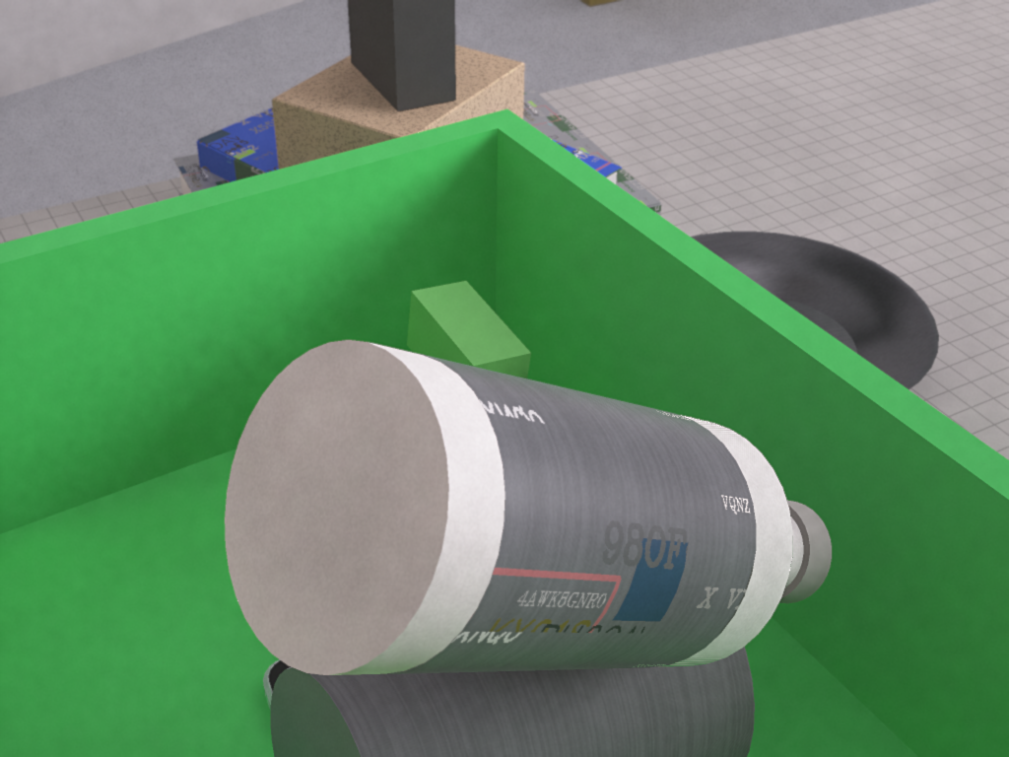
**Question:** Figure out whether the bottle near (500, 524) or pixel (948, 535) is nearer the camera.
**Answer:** The bottle near (500, 524) is closest.

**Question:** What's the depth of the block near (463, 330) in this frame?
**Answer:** I'd say 469 millimeters.

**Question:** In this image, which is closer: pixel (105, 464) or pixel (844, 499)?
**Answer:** It looks like pixel (844, 499) is nearer.

